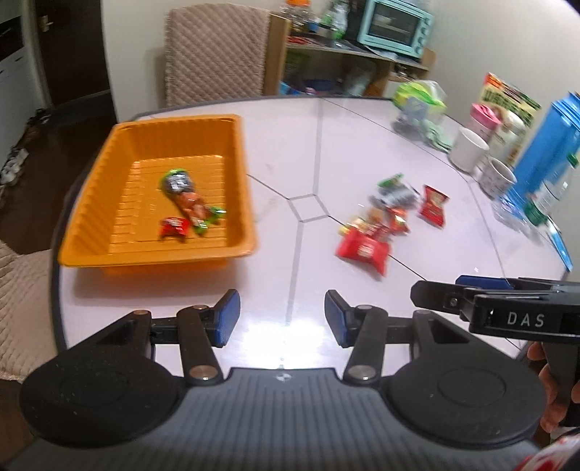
Compared with the surface at (419, 224), the surface at (403, 66) is farther from the lens by 32.3 inches.
From where the picture was taken, the surface at (50, 231) is about 43.1 inches away.
Of the surface at (398, 54) and the surface at (248, 204), the lower depth value goes to the surface at (248, 204).
